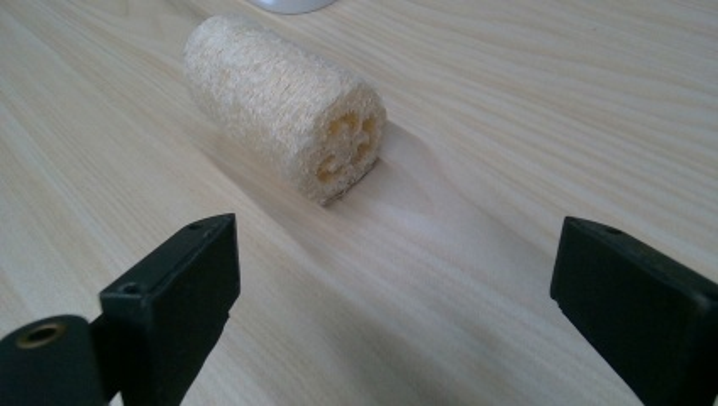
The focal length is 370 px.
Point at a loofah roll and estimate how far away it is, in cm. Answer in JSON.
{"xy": [290, 104], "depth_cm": 12.2}
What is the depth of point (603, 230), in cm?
7.8
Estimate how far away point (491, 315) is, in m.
0.13
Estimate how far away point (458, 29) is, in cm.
21.0
